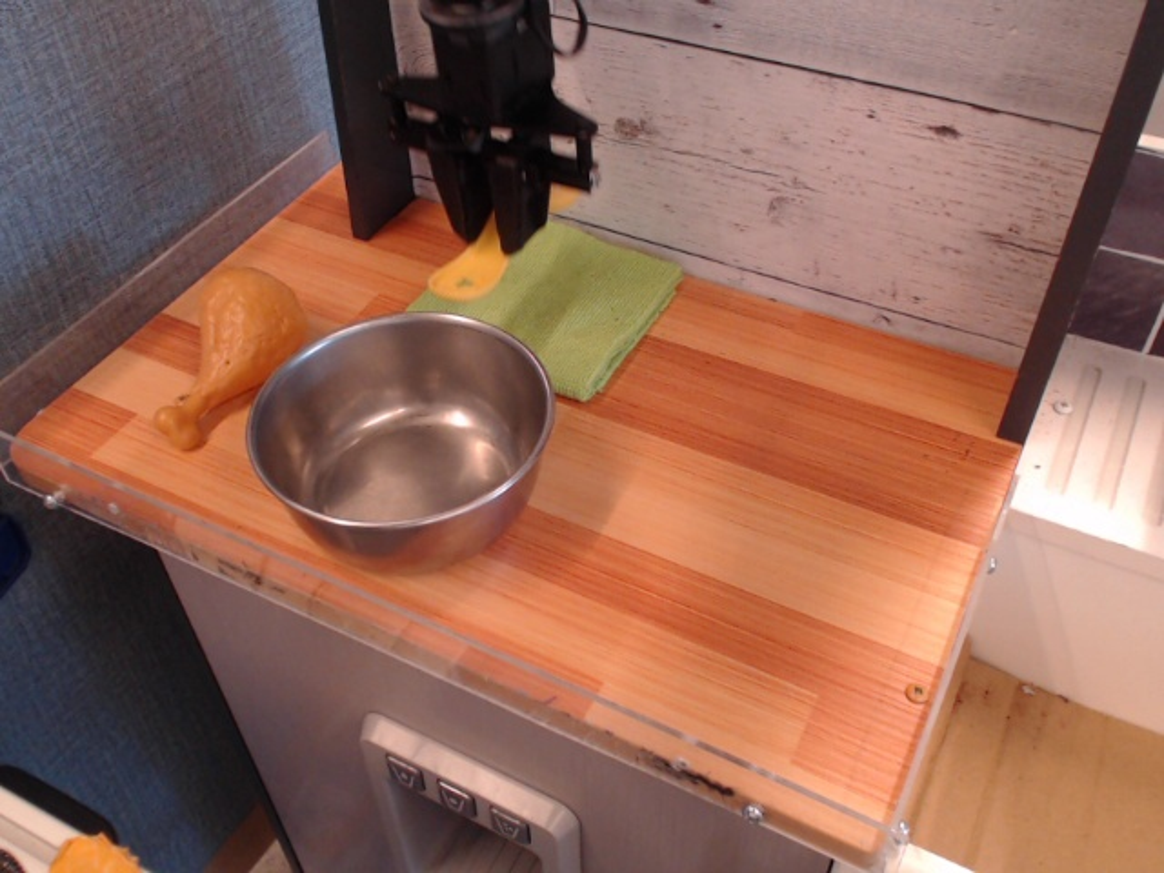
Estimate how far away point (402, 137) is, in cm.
49.1
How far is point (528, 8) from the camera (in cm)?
44.1
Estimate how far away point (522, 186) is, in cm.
46.3
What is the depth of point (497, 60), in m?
0.43
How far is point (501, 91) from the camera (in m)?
0.44
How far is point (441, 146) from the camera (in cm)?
47.1
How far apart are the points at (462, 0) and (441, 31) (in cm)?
1.4
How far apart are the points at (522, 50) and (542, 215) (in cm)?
7.7
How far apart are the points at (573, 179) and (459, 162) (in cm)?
5.4
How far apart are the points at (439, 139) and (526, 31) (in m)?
0.06
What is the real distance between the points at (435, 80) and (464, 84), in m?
0.04
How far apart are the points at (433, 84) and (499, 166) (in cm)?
5.1
